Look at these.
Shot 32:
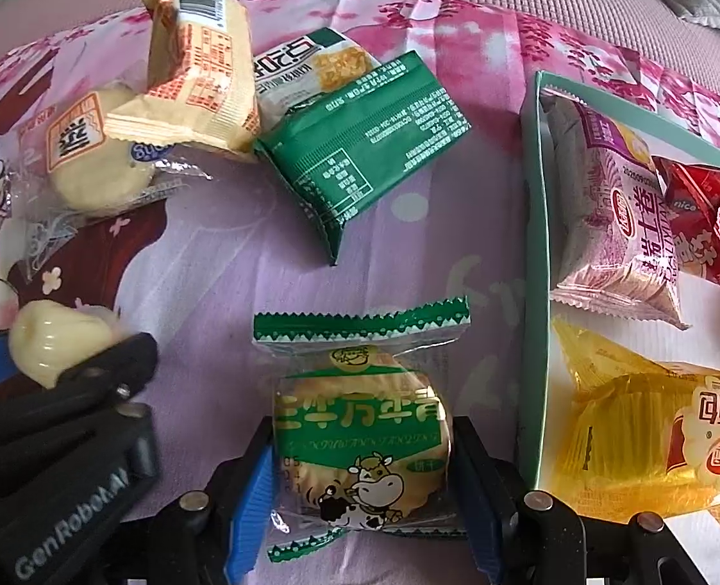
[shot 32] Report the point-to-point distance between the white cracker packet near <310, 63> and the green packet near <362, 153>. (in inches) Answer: It comes to 2.6 in.
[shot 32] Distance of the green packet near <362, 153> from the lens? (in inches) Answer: It's roughly 5.1 in from the lens.
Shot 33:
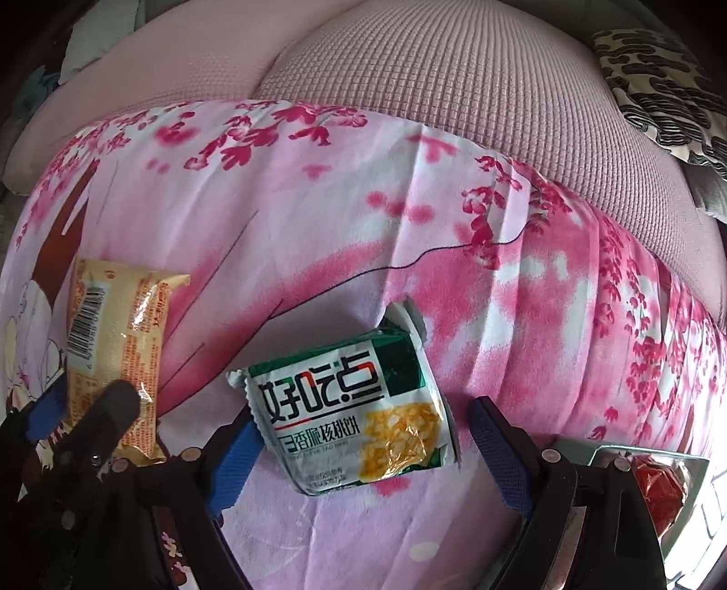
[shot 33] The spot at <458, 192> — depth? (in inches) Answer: I'd estimate 4.8 in.
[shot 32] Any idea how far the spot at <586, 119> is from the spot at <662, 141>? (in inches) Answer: That's roughly 3.1 in.
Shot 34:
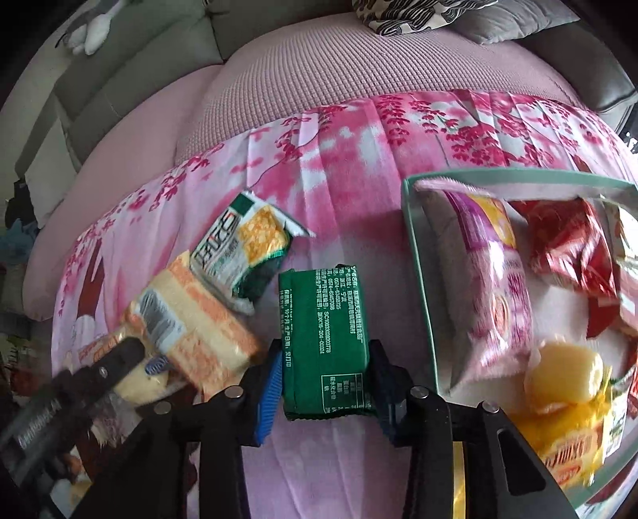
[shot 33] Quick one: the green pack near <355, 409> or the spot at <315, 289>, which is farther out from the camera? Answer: The spot at <315, 289>, it's more distant.
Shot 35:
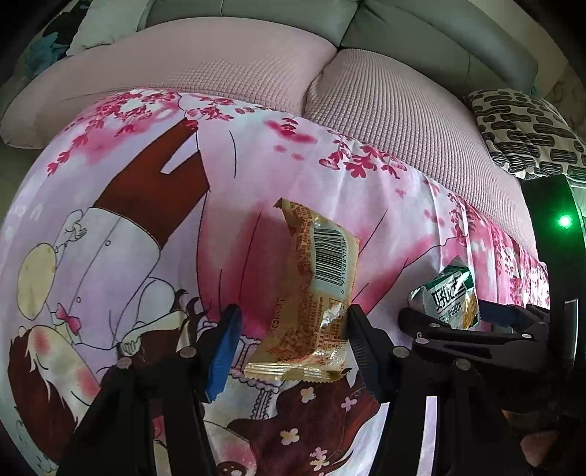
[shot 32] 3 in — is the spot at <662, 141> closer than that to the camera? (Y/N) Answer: N.
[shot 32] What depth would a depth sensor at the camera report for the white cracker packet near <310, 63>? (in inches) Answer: 6.1 in, roughly.
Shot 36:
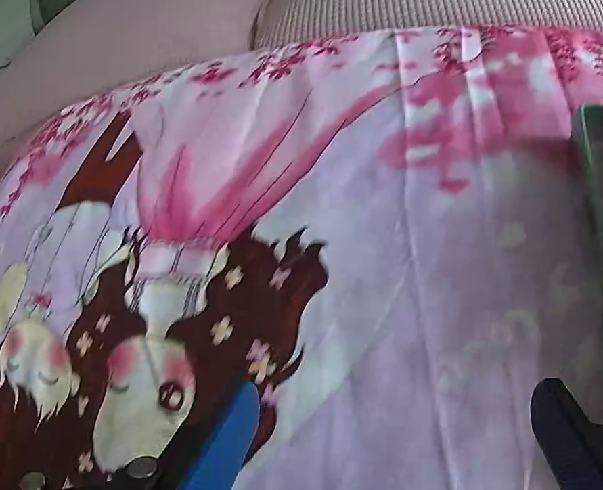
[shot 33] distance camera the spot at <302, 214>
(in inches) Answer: The spot at <302, 214> sits about 4.4 in away.
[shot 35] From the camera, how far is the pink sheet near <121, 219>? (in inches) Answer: Its depth is about 4.7 in.
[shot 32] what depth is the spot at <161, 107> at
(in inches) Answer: The spot at <161, 107> sits about 4.1 in away.
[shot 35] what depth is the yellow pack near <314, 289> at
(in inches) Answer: 4.2 in.
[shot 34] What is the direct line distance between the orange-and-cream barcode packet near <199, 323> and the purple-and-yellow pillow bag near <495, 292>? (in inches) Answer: ~5.6 in
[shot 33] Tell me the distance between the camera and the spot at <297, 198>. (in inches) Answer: The depth is 4.5 in.
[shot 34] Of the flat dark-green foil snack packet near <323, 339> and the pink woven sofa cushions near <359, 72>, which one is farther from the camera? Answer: the pink woven sofa cushions
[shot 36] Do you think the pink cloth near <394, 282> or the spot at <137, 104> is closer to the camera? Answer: Should be the pink cloth near <394, 282>.
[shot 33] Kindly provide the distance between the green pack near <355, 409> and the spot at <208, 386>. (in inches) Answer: It's about 2.6 in.
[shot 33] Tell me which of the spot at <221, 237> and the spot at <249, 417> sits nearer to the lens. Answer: The spot at <249, 417> is closer.
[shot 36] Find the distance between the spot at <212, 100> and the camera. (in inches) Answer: 12.9 in or so.
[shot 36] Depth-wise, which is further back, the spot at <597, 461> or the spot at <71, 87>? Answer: The spot at <71, 87>, I'd say.
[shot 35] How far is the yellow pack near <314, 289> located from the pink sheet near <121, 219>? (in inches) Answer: They're about 5.2 in apart.
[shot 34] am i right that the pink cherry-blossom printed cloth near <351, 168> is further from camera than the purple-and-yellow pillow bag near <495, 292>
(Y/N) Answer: Y.
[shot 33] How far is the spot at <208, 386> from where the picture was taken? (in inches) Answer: It's 3.9 in away.
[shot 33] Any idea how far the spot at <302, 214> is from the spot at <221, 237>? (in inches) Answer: Straight line: 1.5 in.
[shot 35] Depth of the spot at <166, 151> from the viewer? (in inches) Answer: Close to 5.8 in.
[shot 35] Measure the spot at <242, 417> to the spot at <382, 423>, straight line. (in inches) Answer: Looks like 3.8 in.
